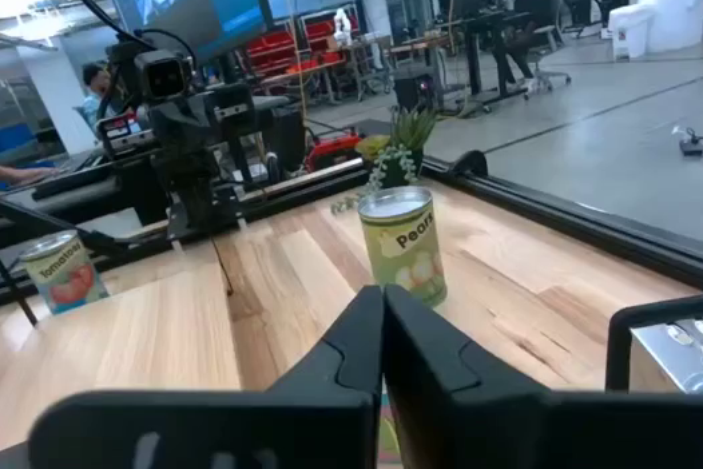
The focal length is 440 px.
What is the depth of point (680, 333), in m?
0.213
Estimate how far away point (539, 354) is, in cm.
32.2
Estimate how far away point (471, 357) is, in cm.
6.9
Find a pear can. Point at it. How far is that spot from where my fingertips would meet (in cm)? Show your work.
Where the fingertips would meet: pixel (384, 305), depth ≈ 10.9 cm
Pear can: pixel (402, 246), depth ≈ 37.6 cm
Ahead = object depth - fingertip depth = 37.6 - 10.9 = 26.7 cm
Right of the fingertips ≈ 4.1 cm
Down from the fingertips ≈ -0.5 cm
Total distance = √(ahead² + right² + down²) = √(26.7² + 4.1² + (-0.5)²) = 27.0 cm
